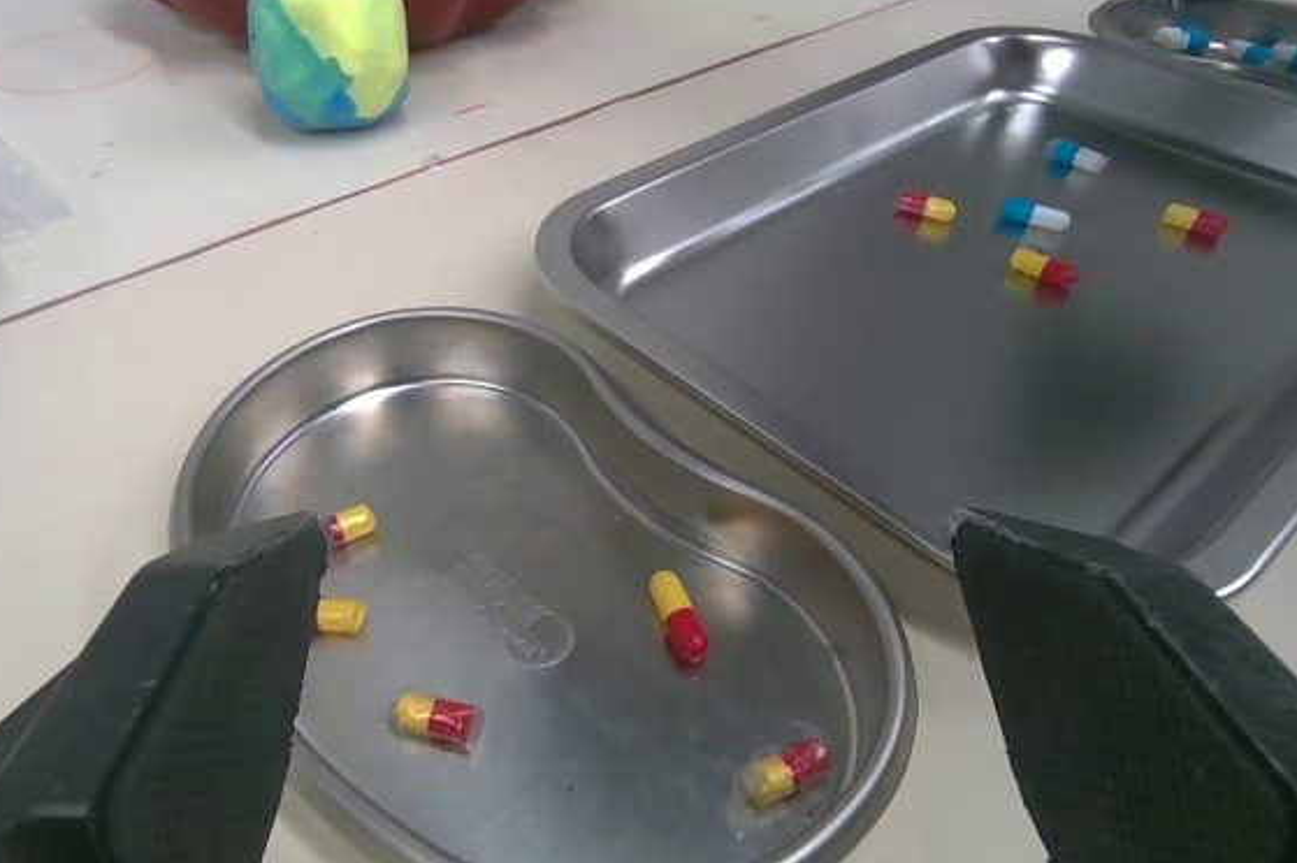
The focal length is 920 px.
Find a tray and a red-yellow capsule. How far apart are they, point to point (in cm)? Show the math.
Tray: pixel (530, 502), depth: about 23.1 cm
Red-yellow capsule: pixel (669, 597), depth: about 20.4 cm
Offset across the image: about 3.8 cm
Depth offset = 23.1 - 20.4 = 2.7 cm
Total distance = sqrt(offset across the image^2 + depth offset^2) = sqrt(3.8^2 + 2.7^2) = 4.7 cm
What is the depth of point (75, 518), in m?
0.226
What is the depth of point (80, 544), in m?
0.220
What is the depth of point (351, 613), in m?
0.202
